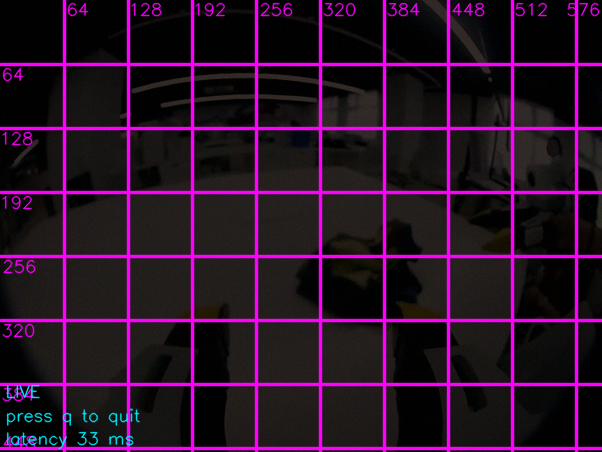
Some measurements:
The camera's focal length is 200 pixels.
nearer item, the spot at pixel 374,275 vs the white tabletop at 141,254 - the spot at pixel 374,275
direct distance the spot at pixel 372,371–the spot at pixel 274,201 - 23 in
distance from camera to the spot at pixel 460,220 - 23 in
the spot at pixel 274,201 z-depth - 26 in
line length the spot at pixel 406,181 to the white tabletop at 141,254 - 146 in
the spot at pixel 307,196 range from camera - 28 in
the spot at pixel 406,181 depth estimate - 128 in
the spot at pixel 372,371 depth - 7 in
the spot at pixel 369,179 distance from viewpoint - 41 in
